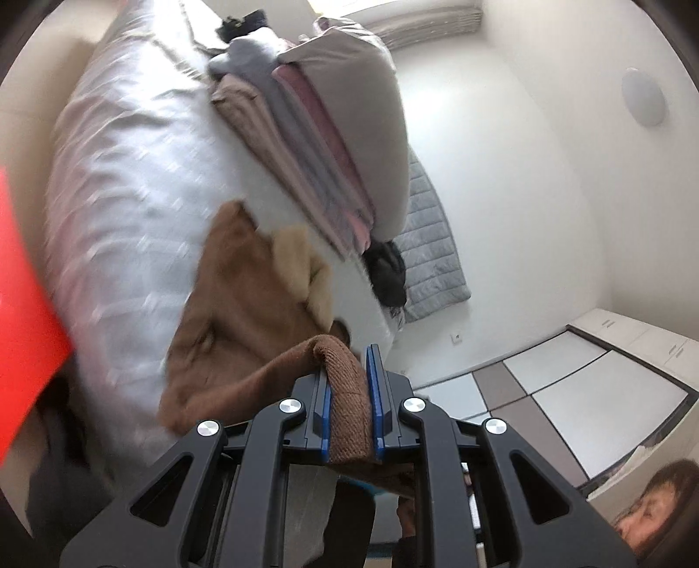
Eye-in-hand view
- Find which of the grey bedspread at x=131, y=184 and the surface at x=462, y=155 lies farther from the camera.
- The farther one is the surface at x=462, y=155.
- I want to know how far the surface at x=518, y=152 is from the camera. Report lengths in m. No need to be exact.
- About 2.0m from the camera.
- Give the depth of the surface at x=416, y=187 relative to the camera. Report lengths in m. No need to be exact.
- 2.2m.
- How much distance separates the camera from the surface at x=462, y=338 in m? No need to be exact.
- Somewhere near 2.3m.
